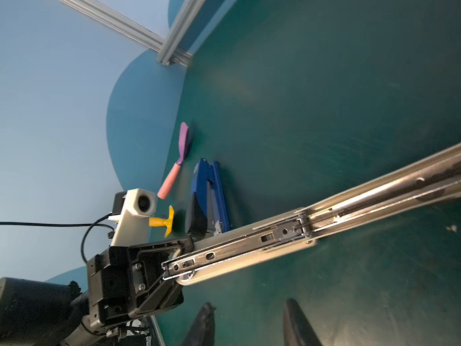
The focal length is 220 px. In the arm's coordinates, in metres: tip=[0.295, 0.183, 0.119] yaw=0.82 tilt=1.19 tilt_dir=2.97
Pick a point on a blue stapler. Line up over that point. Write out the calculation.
Blue stapler: at (207, 219)
Where the gripper would land: (373, 302)
Offset right in the image ~ -0.202 m
Offset up in the image ~ 0.099 m
Image right, in the arm's axes = (cos(yaw), sin(yaw)) = (cos(0.82), sin(0.82)) = (0.682, 0.731)
Image up, in the arm's axes = (-sin(yaw), cos(yaw)) = (-0.731, 0.682)
Move = offset right * image right + offset up * image up = -0.202 * (0.682, 0.731) + 0.099 * (-0.731, 0.682) = (-0.210, -0.080) m
Goal = tip + move = (0.295, 0.183) + (-0.210, -0.080) = (0.085, 0.103) m
Length of the move = sqrt((-0.210)**2 + (-0.080)**2) = 0.225 m
Already lined up (within 0.02 m)? 0.225 >= 0.02, so no
